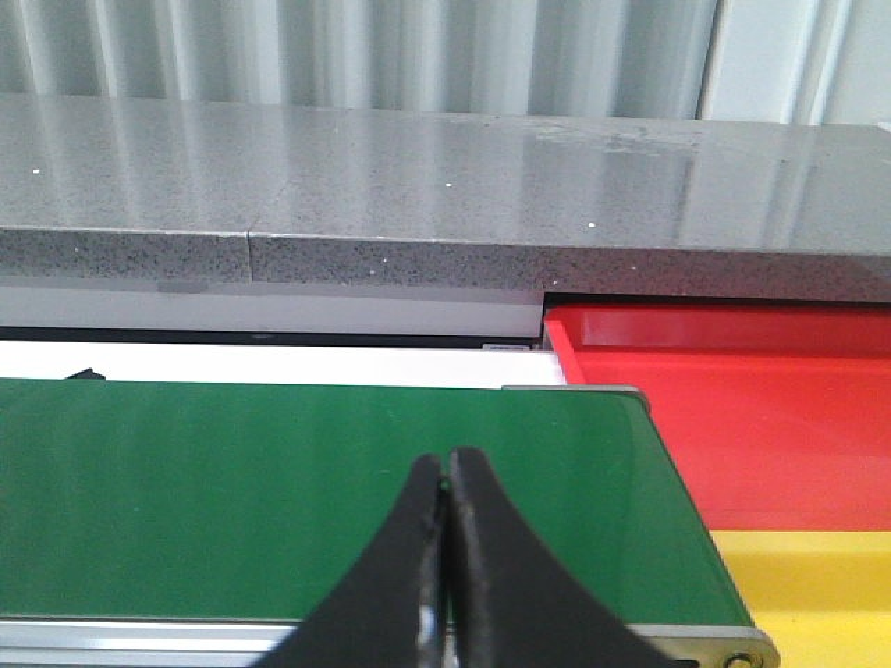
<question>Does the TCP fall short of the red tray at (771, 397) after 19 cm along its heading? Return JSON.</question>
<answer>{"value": true}</answer>
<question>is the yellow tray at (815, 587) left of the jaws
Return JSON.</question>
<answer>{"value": false}</answer>
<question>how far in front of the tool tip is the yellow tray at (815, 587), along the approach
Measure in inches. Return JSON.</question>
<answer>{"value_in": 6.2}</answer>
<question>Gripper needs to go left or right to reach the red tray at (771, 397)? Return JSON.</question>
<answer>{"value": "right"}</answer>
